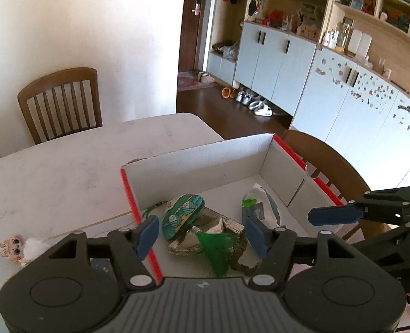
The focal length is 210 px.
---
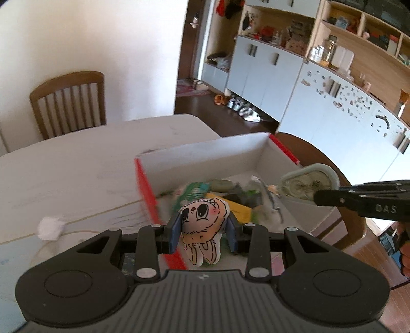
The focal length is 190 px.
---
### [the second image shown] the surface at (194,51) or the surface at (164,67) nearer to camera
the surface at (164,67)

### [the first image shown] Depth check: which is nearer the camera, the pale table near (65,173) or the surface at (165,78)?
the pale table near (65,173)

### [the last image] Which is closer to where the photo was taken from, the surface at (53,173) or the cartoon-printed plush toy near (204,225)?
the cartoon-printed plush toy near (204,225)

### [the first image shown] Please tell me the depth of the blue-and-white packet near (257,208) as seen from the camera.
33.3cm

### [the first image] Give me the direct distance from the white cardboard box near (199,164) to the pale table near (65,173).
29.8cm

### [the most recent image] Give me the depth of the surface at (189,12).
211.0cm

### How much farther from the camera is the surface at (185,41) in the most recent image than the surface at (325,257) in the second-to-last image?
239.8cm

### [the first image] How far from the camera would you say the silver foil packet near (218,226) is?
28.2cm

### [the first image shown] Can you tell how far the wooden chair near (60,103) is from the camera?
88.5cm

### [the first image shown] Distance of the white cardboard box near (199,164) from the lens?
34.0cm

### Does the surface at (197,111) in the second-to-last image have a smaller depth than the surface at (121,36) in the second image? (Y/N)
N

